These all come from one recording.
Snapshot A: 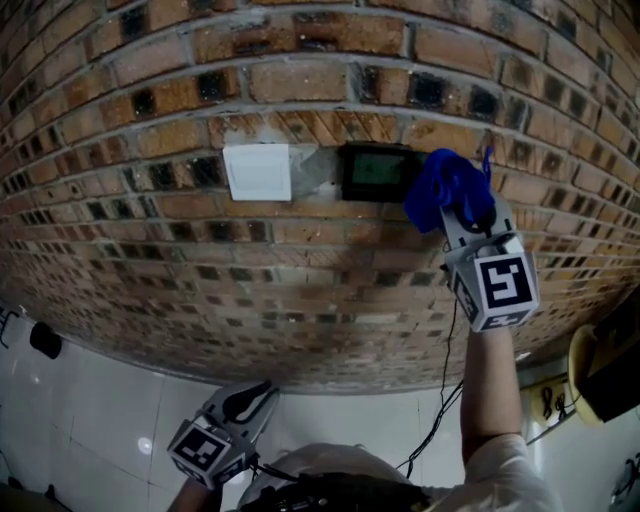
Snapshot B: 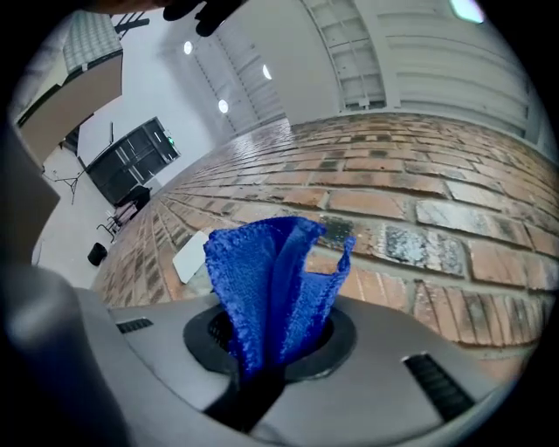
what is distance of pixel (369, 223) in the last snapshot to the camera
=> roughly 142 millimeters
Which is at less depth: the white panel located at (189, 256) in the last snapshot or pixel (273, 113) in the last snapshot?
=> the white panel located at (189, 256) in the last snapshot
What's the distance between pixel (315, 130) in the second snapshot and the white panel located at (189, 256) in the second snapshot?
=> roughly 696 millimeters
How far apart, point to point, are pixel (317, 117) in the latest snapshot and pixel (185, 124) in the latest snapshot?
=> roughly 4870 millimeters
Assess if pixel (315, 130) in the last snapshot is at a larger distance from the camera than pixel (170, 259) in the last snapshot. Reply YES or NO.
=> YES
